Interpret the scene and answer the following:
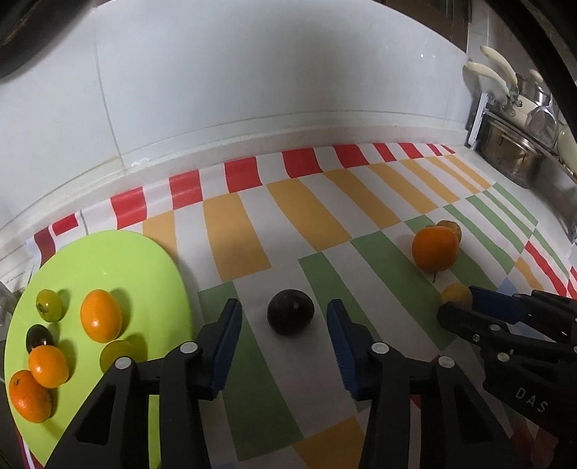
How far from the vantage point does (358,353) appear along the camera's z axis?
0.240 feet

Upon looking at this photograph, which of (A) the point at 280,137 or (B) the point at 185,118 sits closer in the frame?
(B) the point at 185,118

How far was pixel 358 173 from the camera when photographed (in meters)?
0.274

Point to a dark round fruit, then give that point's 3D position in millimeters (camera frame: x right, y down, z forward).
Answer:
(290, 312), at (1, 43, 122)

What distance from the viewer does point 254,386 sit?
107 millimetres

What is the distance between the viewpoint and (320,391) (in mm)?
105

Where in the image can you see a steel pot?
[512, 156]

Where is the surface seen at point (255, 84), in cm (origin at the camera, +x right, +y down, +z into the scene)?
(-3.5, -16.8, 21.7)

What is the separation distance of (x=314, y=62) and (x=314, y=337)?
0.943 ft

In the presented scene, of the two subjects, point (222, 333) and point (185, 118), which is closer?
point (222, 333)

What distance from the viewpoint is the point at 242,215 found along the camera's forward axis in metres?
0.212

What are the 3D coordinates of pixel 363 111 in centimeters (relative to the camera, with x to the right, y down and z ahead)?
(11.2, -18.6, 29.9)

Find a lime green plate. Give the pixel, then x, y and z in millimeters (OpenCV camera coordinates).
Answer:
(110,254), at (-152, 15, 154)

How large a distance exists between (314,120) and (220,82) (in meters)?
0.131

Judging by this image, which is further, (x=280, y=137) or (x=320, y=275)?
(x=280, y=137)

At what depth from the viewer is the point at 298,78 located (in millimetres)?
231

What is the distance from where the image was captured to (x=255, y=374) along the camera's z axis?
4.42 inches

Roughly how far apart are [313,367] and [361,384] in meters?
0.061

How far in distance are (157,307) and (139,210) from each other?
13.7 cm

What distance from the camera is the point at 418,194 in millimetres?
248
